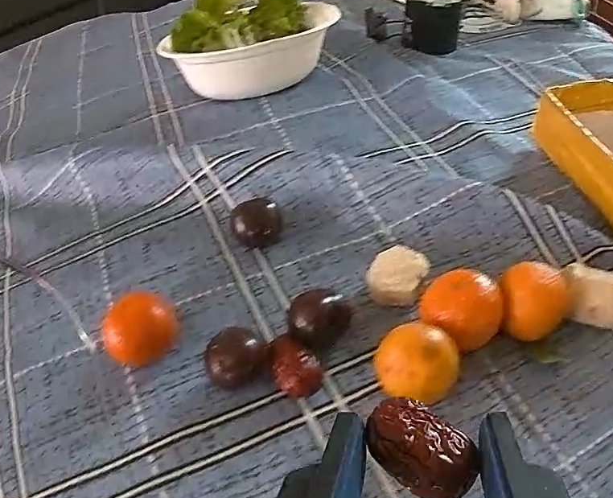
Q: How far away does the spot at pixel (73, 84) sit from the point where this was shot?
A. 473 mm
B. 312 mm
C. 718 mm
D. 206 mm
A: A
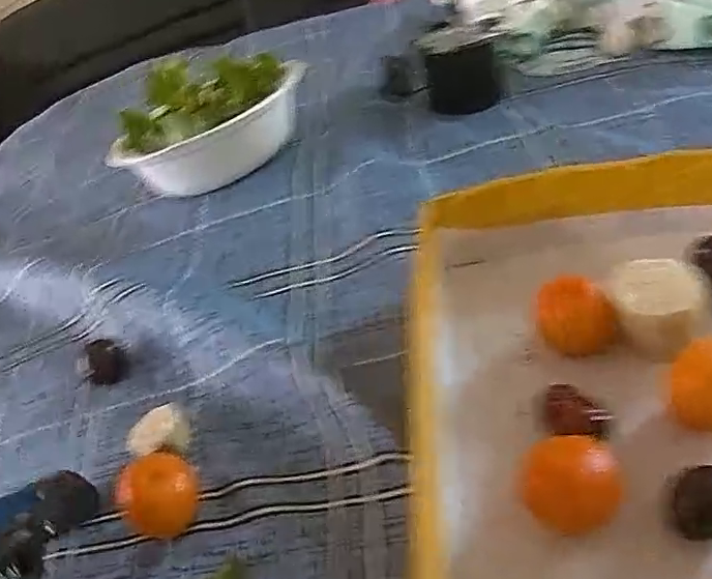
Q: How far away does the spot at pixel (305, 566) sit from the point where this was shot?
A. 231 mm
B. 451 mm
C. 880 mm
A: A
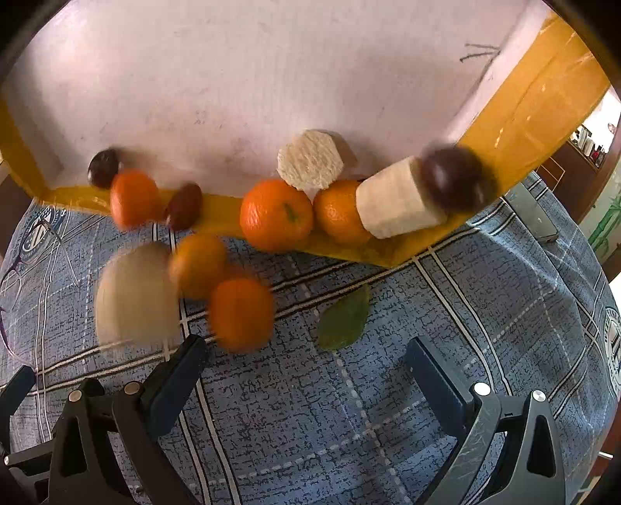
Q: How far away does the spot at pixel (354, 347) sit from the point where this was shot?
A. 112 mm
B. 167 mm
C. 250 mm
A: A
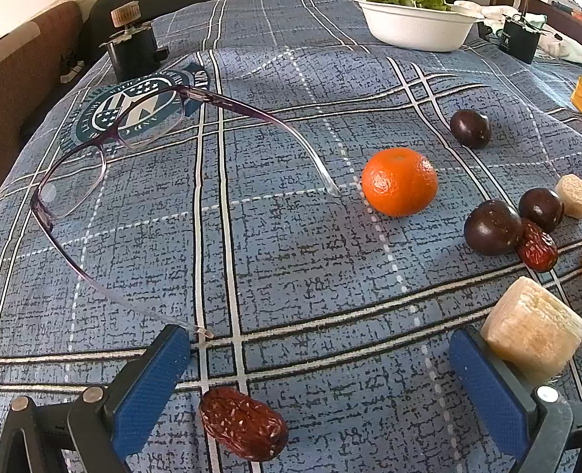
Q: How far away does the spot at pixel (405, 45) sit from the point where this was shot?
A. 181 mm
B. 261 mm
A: B
